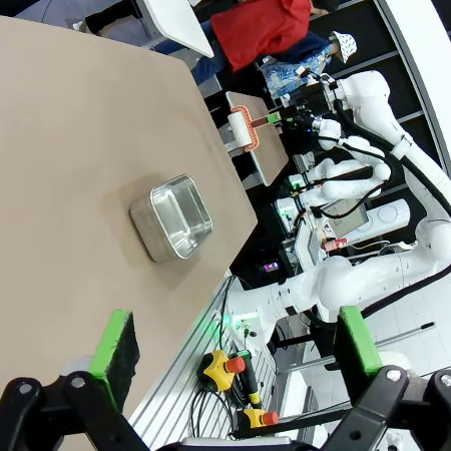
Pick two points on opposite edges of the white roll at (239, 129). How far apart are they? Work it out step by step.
Actual span ≈ 10.3 cm
Edge pixels: (234, 112), (245, 145)
Span in the image = √((245 - 234)² + (145 - 112)²) = 35 px
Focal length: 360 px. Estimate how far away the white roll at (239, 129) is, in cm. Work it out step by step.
Depth = focal length × actual span / span in the image = 360 × 10.3 / 35 = 105.9 cm
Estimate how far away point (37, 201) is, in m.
0.407
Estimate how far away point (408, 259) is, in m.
0.913
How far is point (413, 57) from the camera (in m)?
3.754
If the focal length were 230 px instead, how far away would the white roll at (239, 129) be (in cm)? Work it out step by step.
Depth = focal length × actual span / span in the image = 230 × 10.3 / 35 = 67.7 cm
